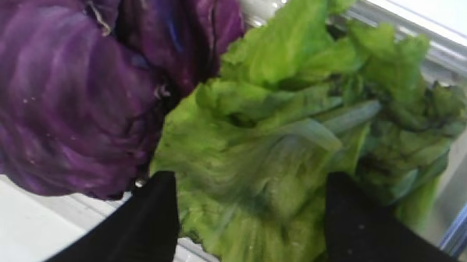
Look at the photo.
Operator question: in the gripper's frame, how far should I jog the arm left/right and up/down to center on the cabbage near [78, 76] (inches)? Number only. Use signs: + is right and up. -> [-2.2, 1.4]
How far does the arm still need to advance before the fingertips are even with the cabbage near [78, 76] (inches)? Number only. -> 0.7
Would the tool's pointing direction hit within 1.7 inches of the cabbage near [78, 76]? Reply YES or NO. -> NO
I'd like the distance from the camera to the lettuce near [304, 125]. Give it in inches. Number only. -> 4.3
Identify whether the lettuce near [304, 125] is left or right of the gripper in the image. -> right
